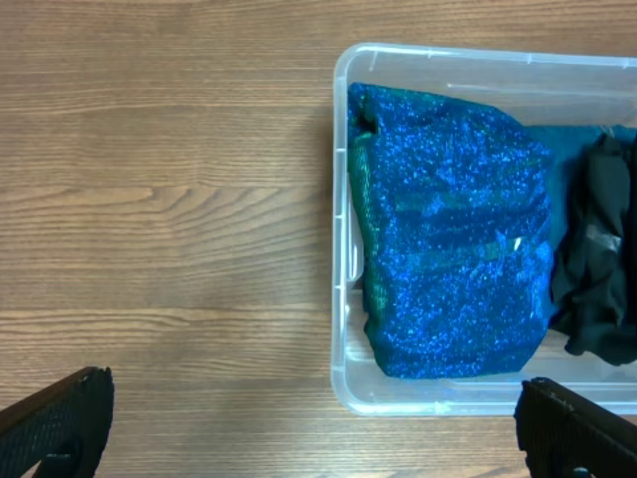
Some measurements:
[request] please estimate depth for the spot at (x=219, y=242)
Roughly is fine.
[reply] Around 44 centimeters.
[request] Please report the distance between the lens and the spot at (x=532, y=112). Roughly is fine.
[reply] Around 41 centimeters.
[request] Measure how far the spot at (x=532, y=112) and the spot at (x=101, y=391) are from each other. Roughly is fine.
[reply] Around 44 centimeters.
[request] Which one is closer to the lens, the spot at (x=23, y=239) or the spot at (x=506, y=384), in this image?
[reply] The spot at (x=506, y=384).
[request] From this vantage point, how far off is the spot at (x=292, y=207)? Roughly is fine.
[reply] Around 45 centimeters.
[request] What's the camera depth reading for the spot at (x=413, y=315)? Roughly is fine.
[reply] Around 33 centimeters.
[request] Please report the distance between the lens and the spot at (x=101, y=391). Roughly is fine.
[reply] Around 9 centimeters.
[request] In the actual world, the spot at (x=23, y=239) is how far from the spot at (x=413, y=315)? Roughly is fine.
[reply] Around 39 centimeters.
